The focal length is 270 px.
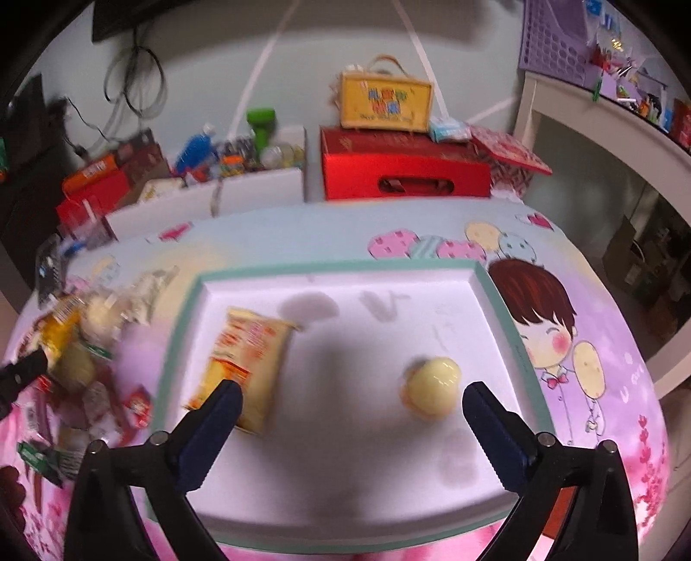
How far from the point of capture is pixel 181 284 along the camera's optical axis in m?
0.266

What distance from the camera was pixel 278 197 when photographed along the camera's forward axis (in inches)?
15.38

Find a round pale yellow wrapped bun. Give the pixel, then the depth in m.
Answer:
[432,386], 0.165 m

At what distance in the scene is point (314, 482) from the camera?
0.149m

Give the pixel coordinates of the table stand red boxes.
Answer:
[401,168]

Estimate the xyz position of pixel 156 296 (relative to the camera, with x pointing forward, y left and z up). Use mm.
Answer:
(251, 227, 9)

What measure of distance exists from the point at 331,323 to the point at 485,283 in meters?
0.156

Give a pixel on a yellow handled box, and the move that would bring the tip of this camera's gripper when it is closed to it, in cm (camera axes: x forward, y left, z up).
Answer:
[385,102], offset (32.2, -7.5, 47.5)

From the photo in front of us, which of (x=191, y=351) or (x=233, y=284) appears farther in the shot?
(x=233, y=284)

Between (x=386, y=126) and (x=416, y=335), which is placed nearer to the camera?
(x=416, y=335)

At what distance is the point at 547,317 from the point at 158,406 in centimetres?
37.2

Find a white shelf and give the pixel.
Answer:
(604, 143)

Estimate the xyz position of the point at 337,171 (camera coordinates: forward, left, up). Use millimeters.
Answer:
(406, 21, 223)

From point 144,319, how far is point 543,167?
2.546 ft

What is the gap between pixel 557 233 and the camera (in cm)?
33.2

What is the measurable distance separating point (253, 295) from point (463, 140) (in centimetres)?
54.3

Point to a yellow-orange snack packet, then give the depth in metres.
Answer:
(245, 362), 0.171 metres

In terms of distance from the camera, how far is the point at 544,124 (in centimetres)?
54.9

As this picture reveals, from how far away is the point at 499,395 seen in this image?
0.186 m

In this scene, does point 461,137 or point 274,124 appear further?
point 274,124

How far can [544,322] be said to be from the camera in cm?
22.5

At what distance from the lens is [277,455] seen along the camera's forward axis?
161 millimetres
